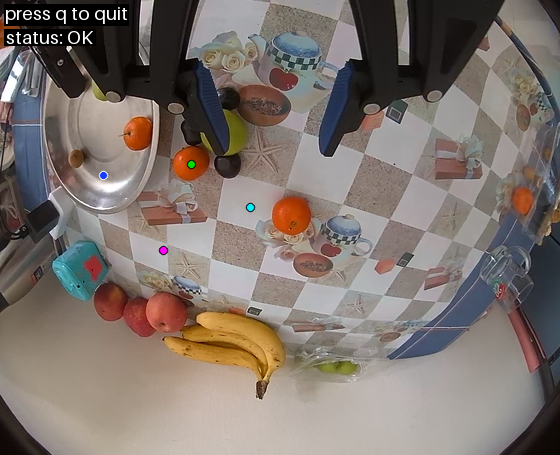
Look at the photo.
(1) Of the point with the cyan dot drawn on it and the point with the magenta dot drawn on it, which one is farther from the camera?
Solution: The point with the magenta dot drawn on it
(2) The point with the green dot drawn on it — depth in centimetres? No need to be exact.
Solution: 19cm
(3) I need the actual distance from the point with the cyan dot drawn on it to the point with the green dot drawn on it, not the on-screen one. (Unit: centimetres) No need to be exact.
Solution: 8cm
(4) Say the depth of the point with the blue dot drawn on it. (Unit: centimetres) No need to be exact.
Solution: 22cm
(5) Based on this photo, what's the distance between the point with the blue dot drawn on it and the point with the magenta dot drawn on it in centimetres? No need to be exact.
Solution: 14cm
